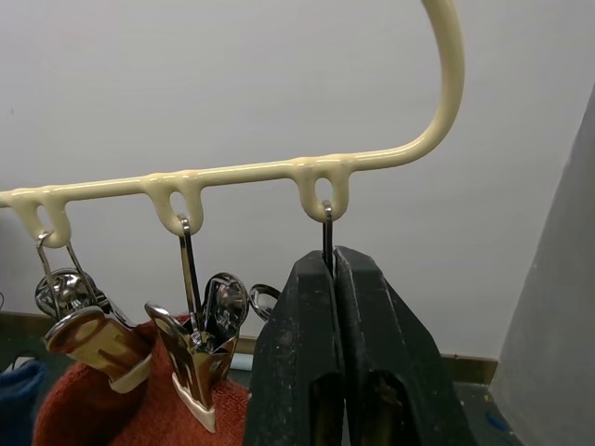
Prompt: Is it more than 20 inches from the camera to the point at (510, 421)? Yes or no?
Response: Yes

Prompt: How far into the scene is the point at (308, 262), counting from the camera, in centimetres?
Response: 8.7 centimetres, roughly.

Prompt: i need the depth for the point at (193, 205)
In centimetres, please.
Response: That's 11.3 centimetres.

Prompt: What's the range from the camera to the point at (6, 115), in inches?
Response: It's roughly 32.0 inches from the lens.

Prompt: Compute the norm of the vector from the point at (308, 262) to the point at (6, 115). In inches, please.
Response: About 39.8 inches.

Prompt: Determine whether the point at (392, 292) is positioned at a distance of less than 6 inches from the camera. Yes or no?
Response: Yes

